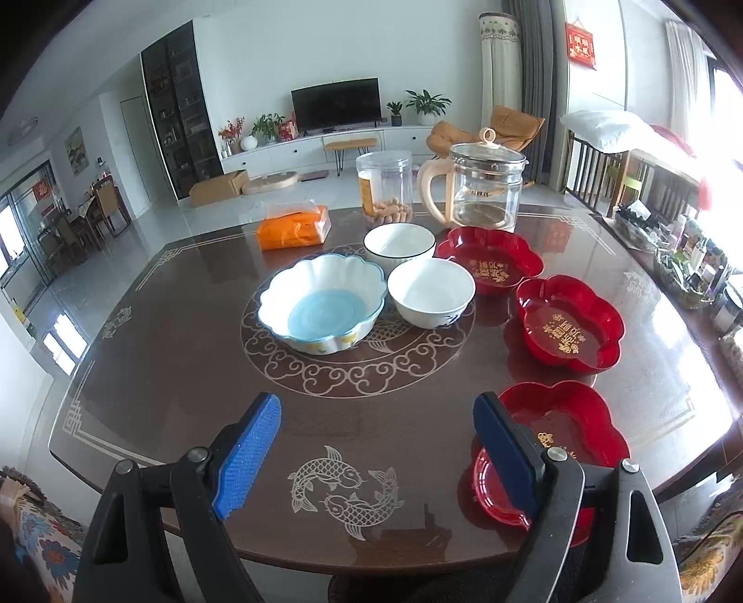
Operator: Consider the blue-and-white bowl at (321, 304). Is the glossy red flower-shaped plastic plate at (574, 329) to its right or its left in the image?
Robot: Right
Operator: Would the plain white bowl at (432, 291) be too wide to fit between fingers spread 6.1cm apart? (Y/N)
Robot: Y
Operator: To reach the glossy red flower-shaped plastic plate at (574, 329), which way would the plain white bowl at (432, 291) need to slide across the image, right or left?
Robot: Right
